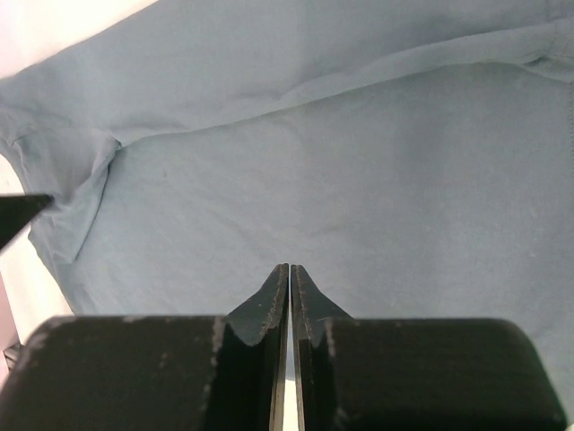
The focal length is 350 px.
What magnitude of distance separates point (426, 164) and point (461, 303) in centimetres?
11.4

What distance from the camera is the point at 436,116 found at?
9.73 inches

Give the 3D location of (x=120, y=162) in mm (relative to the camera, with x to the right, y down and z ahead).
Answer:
(-191, -70, 412)

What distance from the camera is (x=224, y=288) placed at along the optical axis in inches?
15.32

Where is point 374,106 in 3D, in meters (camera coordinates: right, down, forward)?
(0.070, -0.089, 0.266)

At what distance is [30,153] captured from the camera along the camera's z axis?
48.7 centimetres

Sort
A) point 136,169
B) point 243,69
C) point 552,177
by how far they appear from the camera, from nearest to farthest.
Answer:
point 552,177, point 243,69, point 136,169

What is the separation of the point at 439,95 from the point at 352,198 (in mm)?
101

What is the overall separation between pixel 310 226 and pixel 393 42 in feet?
0.527

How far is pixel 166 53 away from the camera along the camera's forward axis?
34.0cm

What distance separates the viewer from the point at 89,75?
39.6 cm

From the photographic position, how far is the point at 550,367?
0.849ft

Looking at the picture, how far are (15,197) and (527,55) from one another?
460mm

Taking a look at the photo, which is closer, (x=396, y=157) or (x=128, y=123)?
(x=396, y=157)

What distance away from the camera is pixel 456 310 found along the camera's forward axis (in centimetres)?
27.9

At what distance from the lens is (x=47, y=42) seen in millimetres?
422

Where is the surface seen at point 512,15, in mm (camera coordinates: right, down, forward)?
(141, -127, 209)

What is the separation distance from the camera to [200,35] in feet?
1.042

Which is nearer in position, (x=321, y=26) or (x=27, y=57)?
(x=321, y=26)

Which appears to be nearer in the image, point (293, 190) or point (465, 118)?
point (465, 118)

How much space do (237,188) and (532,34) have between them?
25.4 cm

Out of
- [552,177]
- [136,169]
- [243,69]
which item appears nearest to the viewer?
[552,177]

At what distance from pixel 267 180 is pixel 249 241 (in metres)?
0.068
